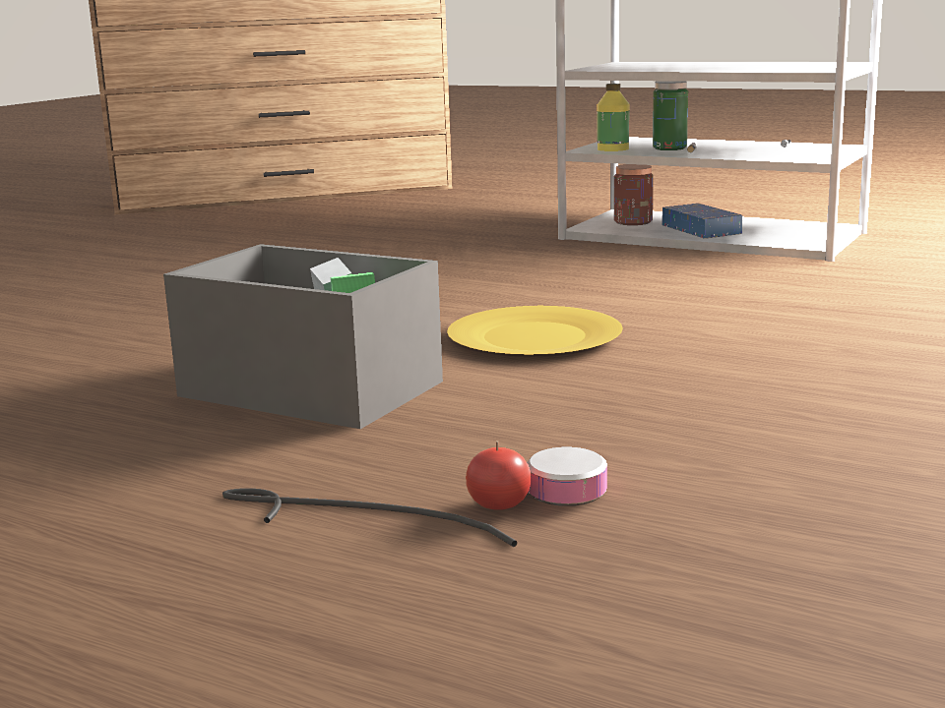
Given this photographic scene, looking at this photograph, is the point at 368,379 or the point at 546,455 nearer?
the point at 546,455

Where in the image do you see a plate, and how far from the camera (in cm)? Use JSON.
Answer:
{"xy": [535, 329], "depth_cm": 183.7}

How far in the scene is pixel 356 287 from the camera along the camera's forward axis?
1519mm

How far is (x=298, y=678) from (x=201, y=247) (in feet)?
5.72

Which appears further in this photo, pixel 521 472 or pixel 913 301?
pixel 913 301

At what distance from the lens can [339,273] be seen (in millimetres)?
1567

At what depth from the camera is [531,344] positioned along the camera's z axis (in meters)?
1.76

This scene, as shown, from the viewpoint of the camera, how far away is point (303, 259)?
1.67 meters

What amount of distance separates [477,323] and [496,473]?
2.275 ft

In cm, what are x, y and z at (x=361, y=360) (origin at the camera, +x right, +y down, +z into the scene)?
(-13.5, 0.8, 144.2)

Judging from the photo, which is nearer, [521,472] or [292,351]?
[521,472]

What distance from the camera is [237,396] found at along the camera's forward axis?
5.068ft

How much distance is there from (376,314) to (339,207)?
154.2 cm

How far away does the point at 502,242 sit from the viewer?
249.2 cm

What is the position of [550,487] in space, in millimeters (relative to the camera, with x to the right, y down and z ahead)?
(81, 137, 1217)

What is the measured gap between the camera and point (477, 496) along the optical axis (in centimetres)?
119.9

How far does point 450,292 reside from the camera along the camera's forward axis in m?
2.10

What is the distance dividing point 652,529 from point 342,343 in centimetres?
46.9
